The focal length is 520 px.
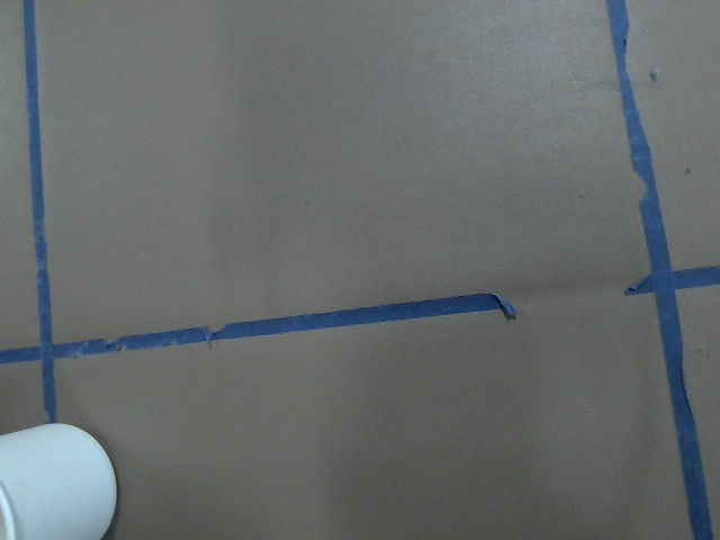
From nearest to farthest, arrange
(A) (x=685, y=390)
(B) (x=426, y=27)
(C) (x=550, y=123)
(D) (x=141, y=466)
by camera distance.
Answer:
(A) (x=685, y=390), (C) (x=550, y=123), (B) (x=426, y=27), (D) (x=141, y=466)

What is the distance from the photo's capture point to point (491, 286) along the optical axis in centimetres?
29.8

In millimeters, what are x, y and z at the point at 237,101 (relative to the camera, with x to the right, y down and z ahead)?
(-81, -110, 343)

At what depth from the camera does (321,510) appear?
1.022 ft

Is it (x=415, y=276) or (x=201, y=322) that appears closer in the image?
(x=415, y=276)

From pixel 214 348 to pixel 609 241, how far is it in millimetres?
245

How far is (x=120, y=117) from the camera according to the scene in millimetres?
362

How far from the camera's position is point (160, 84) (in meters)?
0.357

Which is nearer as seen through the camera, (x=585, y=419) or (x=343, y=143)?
(x=585, y=419)

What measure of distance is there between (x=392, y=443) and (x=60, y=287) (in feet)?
0.829

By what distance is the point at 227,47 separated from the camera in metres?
0.347

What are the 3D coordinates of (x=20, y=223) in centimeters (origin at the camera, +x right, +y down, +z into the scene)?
(-24.6, -3.3, 37.5)

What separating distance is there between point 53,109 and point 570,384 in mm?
393

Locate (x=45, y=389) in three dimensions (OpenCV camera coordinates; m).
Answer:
(-0.219, 0.084, 0.360)

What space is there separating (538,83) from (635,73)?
0.051 meters

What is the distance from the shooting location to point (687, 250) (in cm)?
27.6

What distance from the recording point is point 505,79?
0.304m

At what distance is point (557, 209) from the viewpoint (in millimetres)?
293

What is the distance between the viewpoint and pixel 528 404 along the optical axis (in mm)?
289

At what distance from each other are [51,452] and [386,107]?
288 mm

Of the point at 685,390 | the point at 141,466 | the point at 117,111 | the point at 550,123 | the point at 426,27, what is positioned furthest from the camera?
the point at 117,111

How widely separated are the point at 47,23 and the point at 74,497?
33.2 cm

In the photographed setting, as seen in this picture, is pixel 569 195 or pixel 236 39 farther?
pixel 236 39
